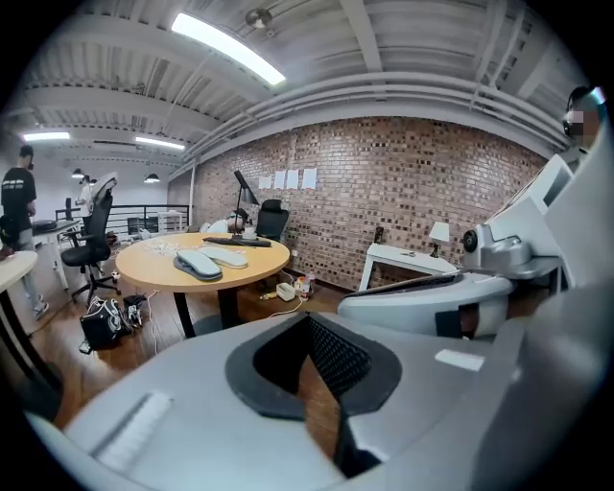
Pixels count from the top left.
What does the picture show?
A fisheye view of a workshop-like office with a brick wall, a round wooden table, office chairs, a few people, and grey and white robot parts in the foreground.

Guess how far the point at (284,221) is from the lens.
about 1.82 m

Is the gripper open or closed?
It's not clear from this view.

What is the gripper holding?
It doesn't appear to be holding anything that can be seen.

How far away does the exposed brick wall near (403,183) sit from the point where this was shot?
about 1.40 m

